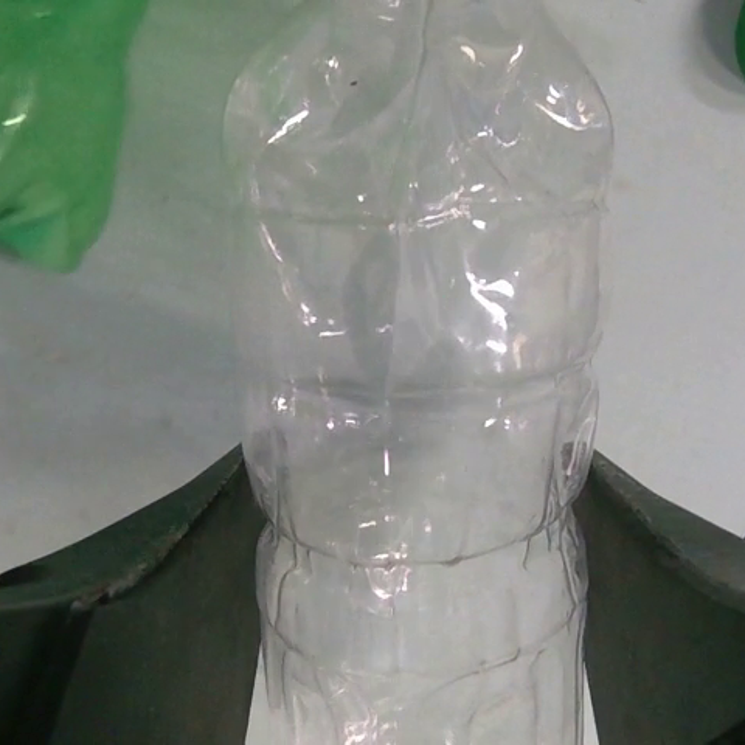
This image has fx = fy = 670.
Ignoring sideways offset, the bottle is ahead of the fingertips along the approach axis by 0.05 meters.
